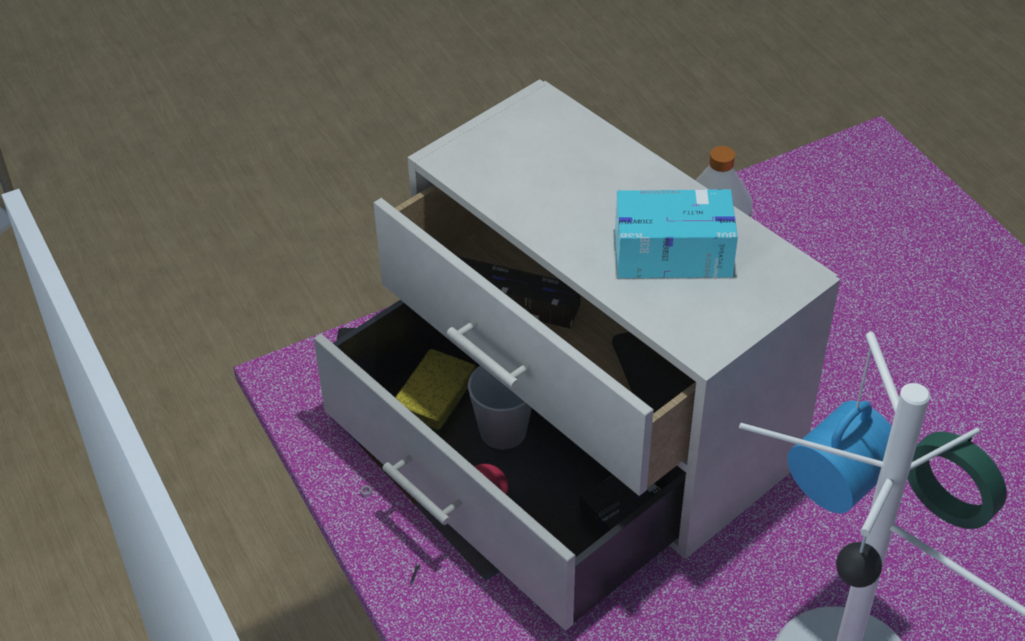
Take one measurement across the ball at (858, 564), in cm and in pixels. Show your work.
Actual span: about 4.1 cm
Endpoints: (837, 559), (880, 570)
Apparent span = sqrt((880 - 837)^2 + (570 - 559)^2) = 44 px
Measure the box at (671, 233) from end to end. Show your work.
Actual span: about 13.2 cm
Endpoints: (615, 234), (737, 233)
Apparent span = sqrt((737 - 615)^2 + (234 - 233)^2) = 122 px
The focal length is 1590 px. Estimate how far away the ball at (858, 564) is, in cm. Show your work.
Depth = focal length * actual span / apparent span = 1590 * 4.1 / 44 = 148.2 cm
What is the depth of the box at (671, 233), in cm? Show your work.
Depth = focal length * actual span / apparent span = 1590 * 13.2 / 122 = 172.0 cm
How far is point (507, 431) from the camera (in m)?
1.958
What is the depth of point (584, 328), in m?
1.919
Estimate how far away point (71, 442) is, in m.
3.197
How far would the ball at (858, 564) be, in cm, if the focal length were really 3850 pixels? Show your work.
Depth = focal length * actual span / apparent span = 3850 * 4.1 / 44 = 358.7 cm
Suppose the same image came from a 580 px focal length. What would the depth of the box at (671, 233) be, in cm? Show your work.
Depth = focal length * actual span / apparent span = 580 * 13.2 / 122 = 62.8 cm
